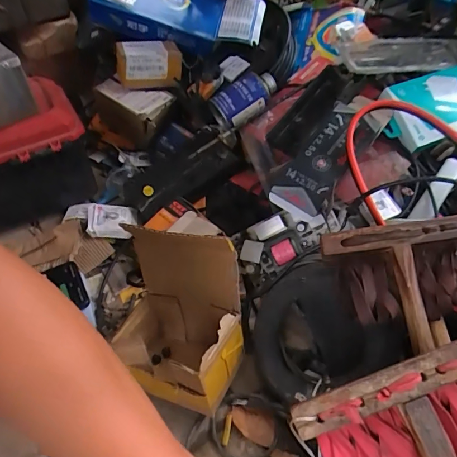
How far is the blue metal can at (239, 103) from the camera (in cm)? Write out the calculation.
Opposite edges: (214, 118), (273, 78)
True span ≈ 12.5 cm
Apparent span = √((273 - 214)² + (118 - 78)²) = 71 px
Focal length ≈ 400 px
Depth = focal length × true span / apparent span = 400 × 12.5 / 71 = 70.4 cm
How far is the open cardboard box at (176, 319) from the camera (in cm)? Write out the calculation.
Opposite edges: (180, 233), (181, 407)
True span ≈ 20.0 cm
Apparent span = √((181 - 180)² + (407 - 233)²) = 174 px
Depth = focal length × true span / apparent span = 400 × 20.0 / 174 = 46.0 cm
